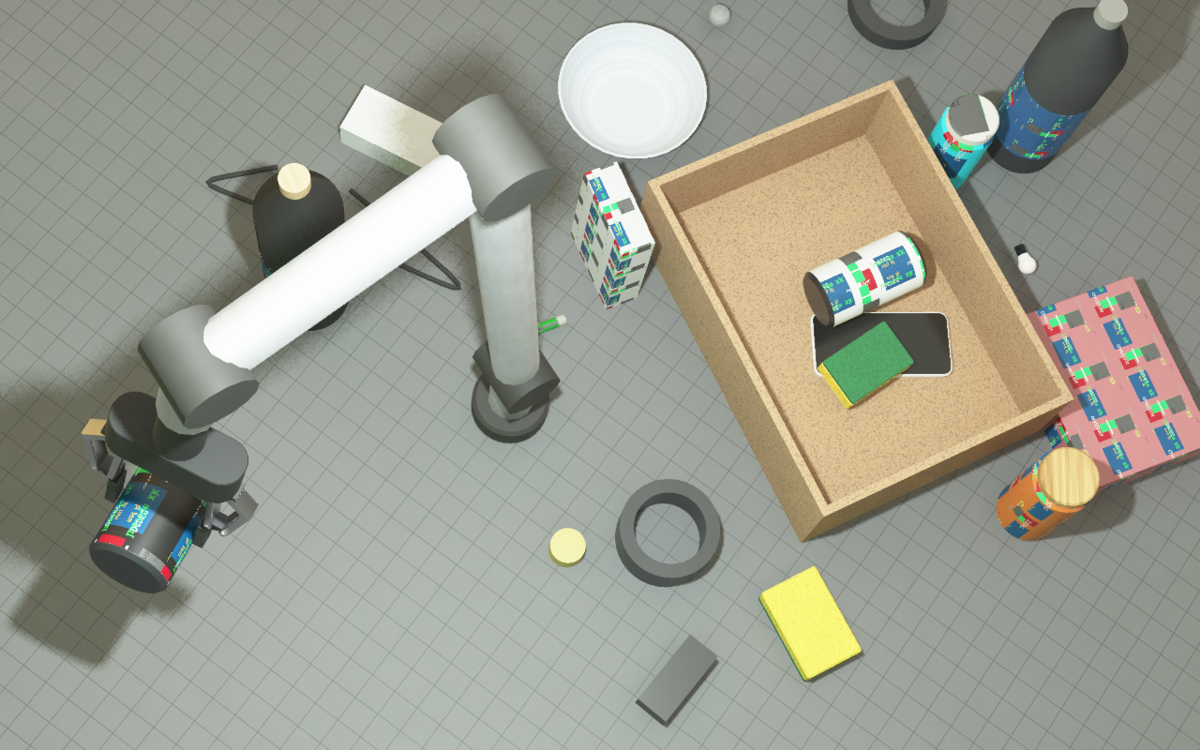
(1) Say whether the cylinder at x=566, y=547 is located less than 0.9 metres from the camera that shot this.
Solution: no
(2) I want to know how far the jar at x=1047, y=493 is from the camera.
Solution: roughly 1.97 metres
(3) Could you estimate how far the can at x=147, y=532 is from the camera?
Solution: roughly 1.65 metres
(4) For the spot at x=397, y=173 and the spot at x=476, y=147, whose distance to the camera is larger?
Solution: the spot at x=397, y=173
